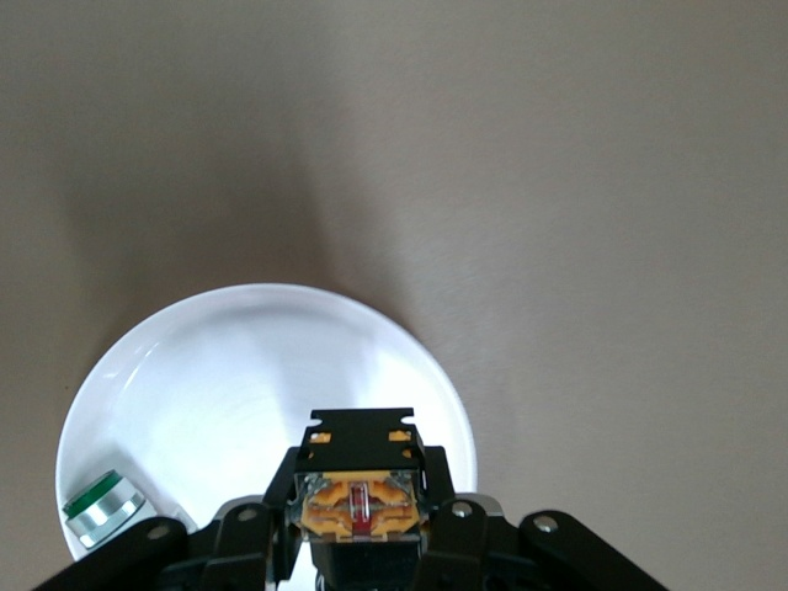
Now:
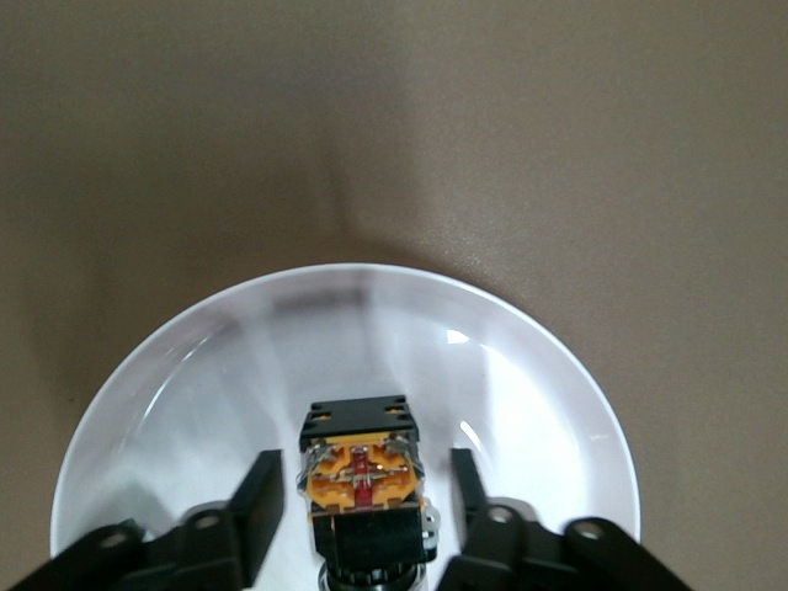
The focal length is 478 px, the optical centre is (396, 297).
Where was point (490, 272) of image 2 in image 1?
[369, 285]
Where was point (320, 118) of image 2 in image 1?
[240, 180]
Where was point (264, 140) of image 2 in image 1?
[200, 197]
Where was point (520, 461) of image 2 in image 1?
hidden
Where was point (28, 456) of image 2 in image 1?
[36, 430]
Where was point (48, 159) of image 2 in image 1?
[47, 215]
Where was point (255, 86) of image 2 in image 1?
[193, 160]
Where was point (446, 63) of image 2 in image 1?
[327, 139]
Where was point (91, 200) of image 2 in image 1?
[79, 243]
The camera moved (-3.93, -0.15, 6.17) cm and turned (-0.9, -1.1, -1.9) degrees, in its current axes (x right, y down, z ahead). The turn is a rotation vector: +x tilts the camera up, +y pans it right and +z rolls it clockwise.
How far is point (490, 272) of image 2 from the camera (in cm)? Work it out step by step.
Match in image 1: (369, 285)
Lens distortion: small
Without the rotation = (369, 285) rotated by (0.9, 1.1, 1.9) degrees = (379, 277)
Shift in x = 379 - 490 = -111 px
Pixels from centre = 379 - 396 = -17 px
Depth = (focal length × move right - pixels from centre × move ahead) / shift = (478 × (-3.93) - (-17) × 6.17) / (-111) = (-1878.54 - (-104.89)) / (-111) = -1773.65 / (-111) = 16.0 cm
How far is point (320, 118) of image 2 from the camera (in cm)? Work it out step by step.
Match in image 1: (240, 180)
Lens distortion: small
Without the rotation = (240, 180) rotated by (0.9, 1.1, 1.9) degrees = (254, 168)
Shift in x = 254 - 320 = -66 px
Pixels from centre = 254 - 396 = -142 px
Depth = (focal length × move right - pixels from centre × move ahead) / shift = (478 × (-3.93) - (-142) × 6.17) / (-66) = (-1878.54 - (-876.14)) / (-66) = -1002.4 / (-66) = 15.2 cm
